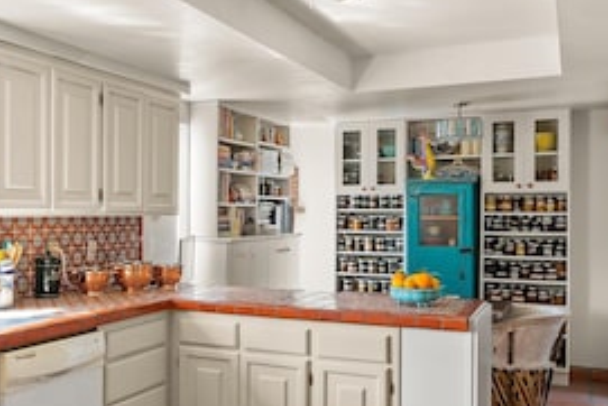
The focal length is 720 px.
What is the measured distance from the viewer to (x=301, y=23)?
13.1 ft

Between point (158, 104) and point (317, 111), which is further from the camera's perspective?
point (317, 111)

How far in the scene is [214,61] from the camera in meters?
3.82

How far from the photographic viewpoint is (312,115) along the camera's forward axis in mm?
6241

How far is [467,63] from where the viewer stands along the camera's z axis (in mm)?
4665

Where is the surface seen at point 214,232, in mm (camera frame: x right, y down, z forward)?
(-675, 215, 5232)

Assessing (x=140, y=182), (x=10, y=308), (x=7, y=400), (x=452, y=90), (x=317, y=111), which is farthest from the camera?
(x=317, y=111)

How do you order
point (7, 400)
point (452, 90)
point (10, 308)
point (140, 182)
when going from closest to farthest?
point (7, 400)
point (10, 308)
point (140, 182)
point (452, 90)

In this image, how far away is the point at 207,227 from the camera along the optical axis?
17.1ft

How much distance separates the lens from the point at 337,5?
3.73 metres

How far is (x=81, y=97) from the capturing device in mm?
3556

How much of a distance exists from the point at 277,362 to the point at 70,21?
71.2 inches

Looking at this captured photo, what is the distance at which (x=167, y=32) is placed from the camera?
3191 mm

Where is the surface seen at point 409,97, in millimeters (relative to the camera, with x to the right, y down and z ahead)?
(718, -750, 5268)

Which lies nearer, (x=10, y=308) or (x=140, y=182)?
(x=10, y=308)

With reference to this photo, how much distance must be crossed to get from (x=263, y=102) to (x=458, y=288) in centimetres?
230

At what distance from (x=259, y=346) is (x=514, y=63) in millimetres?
2385

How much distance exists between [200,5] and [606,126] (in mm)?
4323

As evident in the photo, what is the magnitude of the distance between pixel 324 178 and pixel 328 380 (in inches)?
155

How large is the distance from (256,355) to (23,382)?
1162 millimetres

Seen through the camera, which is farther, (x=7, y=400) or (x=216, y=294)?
(x=216, y=294)

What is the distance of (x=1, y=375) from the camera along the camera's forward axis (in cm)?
255

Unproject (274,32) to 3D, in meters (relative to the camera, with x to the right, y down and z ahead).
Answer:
(-0.16, -0.86, 3.65)
